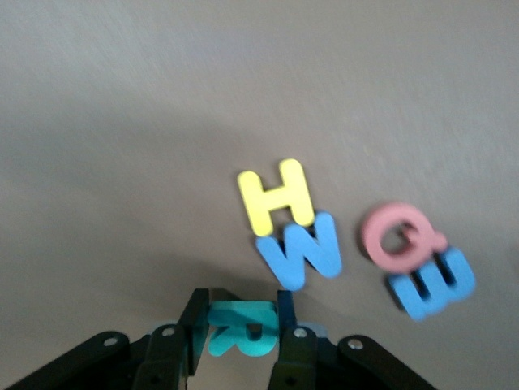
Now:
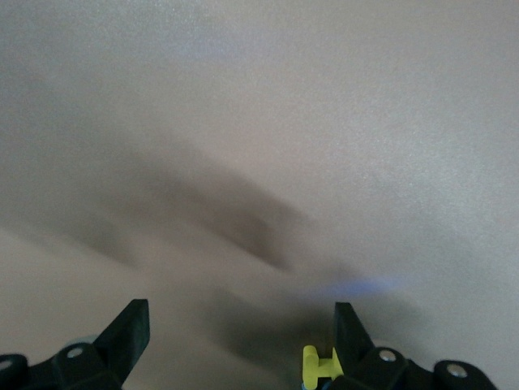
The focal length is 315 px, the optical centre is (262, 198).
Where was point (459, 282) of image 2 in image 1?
[427, 12]
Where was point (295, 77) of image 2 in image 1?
out of view
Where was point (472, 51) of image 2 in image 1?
out of view
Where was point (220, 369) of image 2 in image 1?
[139, 235]
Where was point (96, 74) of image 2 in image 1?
out of view
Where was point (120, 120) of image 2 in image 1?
out of view
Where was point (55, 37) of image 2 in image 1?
out of view
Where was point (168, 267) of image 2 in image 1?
[33, 87]
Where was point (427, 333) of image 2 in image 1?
[411, 110]
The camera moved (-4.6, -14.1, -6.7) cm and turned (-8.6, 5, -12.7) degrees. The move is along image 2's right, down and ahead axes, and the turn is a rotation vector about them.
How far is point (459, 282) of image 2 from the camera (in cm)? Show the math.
In image 1: (427, 12)
Lens distortion: small
Without the rotation = (427, 12) rotated by (8.6, -5, 12.7) degrees = (450, -5)
Parallax in y = -5 - 282 = -287 px
Pixels from centre = -5 - 198 = -203 px
Depth = (focal length * move down - pixels from centre * move ahead) / parallax = (315 * (-14.1) - (-203) * (-6.7)) / (-287) = (-4441.5 - 1360.1) / (-287) = -5801.6 / (-287) = 20.2 cm
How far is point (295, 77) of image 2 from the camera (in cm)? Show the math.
In image 1: out of view, so can't triangulate
Estimated depth ~ 16.2 cm
